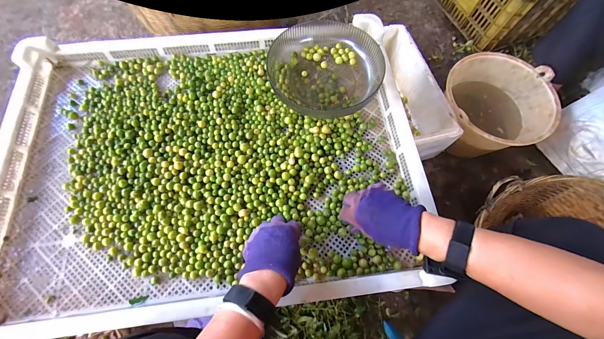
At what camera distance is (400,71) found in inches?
35.67

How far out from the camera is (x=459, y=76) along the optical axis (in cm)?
81.3

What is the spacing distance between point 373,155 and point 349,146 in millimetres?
53

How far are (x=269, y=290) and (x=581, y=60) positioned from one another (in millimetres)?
1075

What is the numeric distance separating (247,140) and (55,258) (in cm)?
39.6

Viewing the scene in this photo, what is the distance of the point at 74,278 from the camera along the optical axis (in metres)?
0.45

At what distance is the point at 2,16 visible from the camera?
1.08 metres

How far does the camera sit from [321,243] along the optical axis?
0.47m

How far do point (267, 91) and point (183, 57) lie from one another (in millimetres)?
221

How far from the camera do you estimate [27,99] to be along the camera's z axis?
21.58 inches

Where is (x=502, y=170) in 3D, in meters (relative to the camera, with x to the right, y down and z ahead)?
(0.677, 0.002, 0.876)

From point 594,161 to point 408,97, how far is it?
0.52 m

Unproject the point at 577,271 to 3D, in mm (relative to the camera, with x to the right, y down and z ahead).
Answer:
(280, 103, 263)

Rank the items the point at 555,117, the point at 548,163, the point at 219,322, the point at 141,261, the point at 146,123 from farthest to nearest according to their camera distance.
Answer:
1. the point at 548,163
2. the point at 555,117
3. the point at 146,123
4. the point at 141,261
5. the point at 219,322

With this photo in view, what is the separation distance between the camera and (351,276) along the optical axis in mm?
447

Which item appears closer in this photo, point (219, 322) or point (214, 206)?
point (219, 322)

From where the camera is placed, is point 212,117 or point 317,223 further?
point 212,117

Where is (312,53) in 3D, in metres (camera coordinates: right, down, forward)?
(0.024, -0.271, 0.605)

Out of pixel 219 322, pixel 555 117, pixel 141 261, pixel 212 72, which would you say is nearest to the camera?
pixel 219 322

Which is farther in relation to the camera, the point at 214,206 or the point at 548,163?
the point at 548,163

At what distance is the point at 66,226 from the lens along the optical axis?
0.48 metres

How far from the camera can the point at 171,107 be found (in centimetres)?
55.8

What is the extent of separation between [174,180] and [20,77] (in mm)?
403
